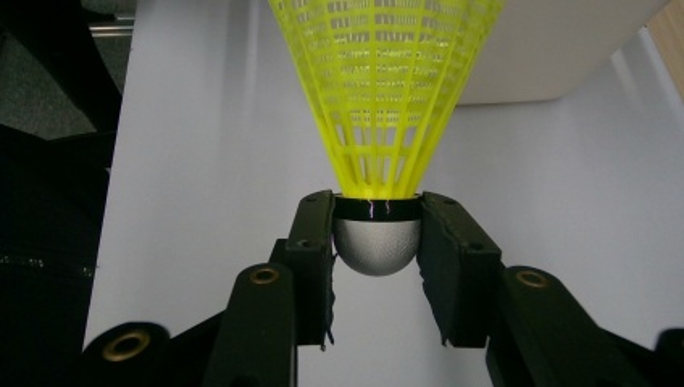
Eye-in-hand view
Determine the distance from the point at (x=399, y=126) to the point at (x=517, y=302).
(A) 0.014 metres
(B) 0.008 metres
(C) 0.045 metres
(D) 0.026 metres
(C) 0.045 metres
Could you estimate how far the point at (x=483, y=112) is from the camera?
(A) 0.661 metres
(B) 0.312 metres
(B) 0.312 metres
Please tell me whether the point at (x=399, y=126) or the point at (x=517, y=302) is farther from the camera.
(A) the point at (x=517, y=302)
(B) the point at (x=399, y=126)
(B) the point at (x=399, y=126)
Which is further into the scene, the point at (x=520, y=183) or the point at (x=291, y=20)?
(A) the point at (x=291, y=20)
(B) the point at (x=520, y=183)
(B) the point at (x=520, y=183)
